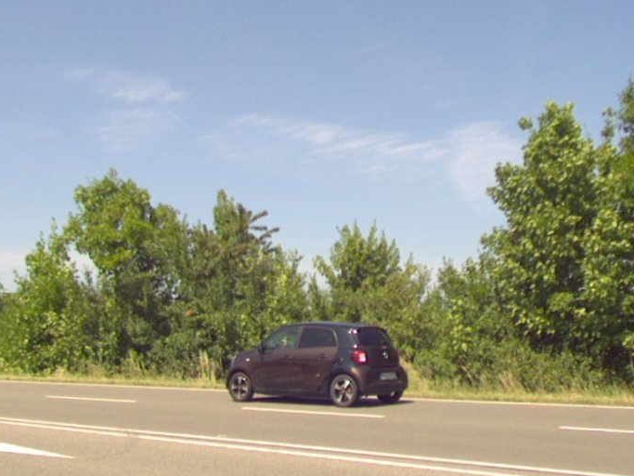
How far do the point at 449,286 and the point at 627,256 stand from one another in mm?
5188

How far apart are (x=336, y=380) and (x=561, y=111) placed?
32.8ft

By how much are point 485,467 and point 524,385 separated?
12561 millimetres

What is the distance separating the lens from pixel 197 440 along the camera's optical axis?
12.1m

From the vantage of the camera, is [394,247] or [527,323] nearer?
[527,323]

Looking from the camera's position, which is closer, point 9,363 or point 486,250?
point 486,250

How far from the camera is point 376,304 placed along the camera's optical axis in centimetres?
2691

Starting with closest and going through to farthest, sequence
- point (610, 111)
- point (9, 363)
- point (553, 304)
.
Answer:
point (553, 304), point (610, 111), point (9, 363)

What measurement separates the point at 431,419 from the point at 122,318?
18.2m

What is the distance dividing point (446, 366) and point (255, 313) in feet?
44.9

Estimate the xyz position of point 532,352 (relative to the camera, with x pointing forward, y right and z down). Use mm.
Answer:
(22166, 5137, 2682)

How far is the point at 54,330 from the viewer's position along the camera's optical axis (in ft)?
105

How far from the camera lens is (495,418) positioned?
1442 cm

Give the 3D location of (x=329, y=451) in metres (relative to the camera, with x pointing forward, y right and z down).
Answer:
(10.82, 0.14, 2.46)

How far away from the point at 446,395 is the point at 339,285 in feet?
44.3

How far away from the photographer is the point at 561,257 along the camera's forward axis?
71.3 ft

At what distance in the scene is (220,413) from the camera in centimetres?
1609

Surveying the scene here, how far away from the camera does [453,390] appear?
51.7 feet

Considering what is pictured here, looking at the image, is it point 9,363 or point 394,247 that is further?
point 9,363

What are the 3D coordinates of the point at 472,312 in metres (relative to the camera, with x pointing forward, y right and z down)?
(24.96, 4.16, 1.97)

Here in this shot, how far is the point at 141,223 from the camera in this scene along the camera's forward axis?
32657 mm

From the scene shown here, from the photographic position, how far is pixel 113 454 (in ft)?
35.8

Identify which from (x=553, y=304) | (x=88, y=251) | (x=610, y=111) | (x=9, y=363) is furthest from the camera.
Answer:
(x=9, y=363)
